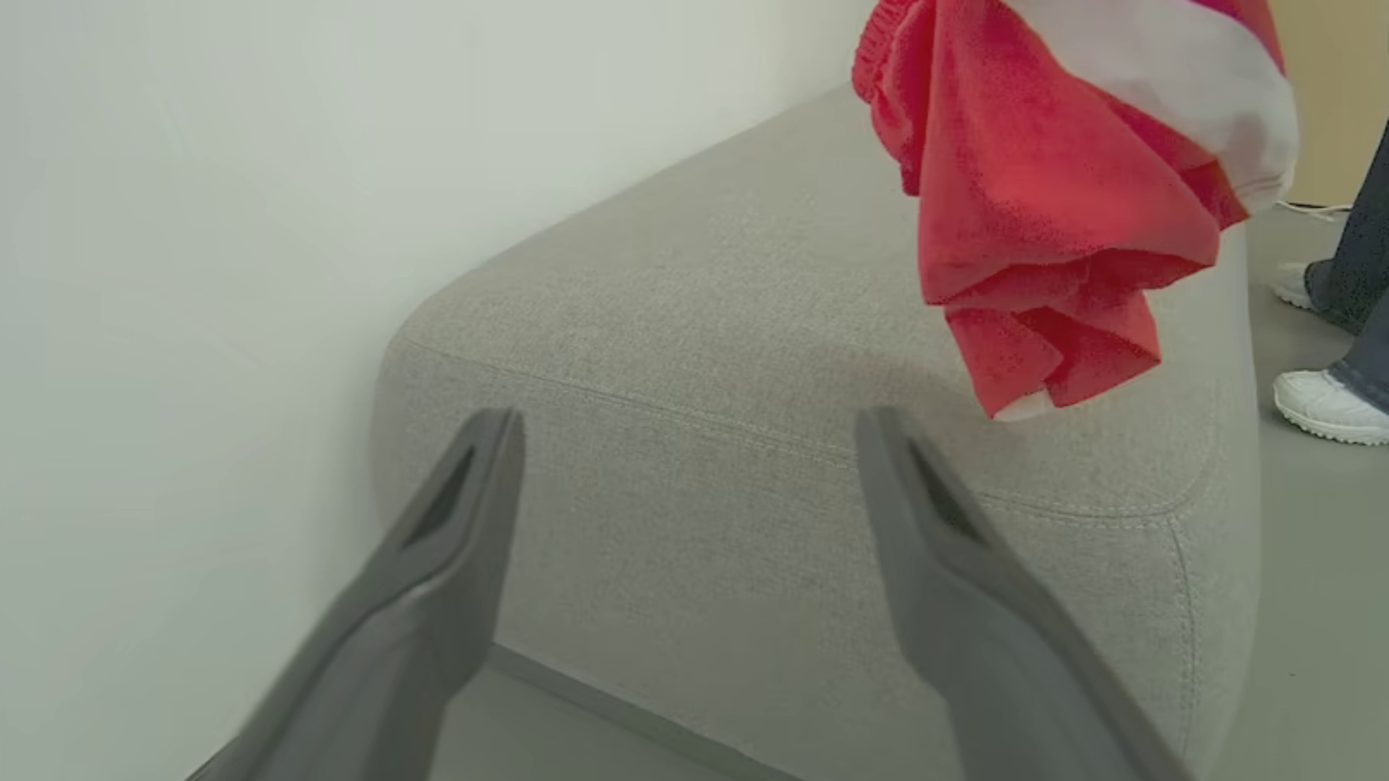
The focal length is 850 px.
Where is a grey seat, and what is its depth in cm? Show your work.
Position in the image: (687, 331)
Endpoints: (426, 306), (1255, 594)
Apparent size = sqrt((1255 - 426)^2 + (594 - 306)^2) = 878 px
Actual size ≈ 50.8 cm
Depth = focal length * actual size / apparent size = 850 * 50.8 / 878 = 49.2 cm
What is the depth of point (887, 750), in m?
0.440
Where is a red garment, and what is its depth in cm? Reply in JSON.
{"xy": [1071, 81], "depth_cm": 23.9}
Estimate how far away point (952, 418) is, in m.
0.418
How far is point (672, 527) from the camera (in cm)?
46.1
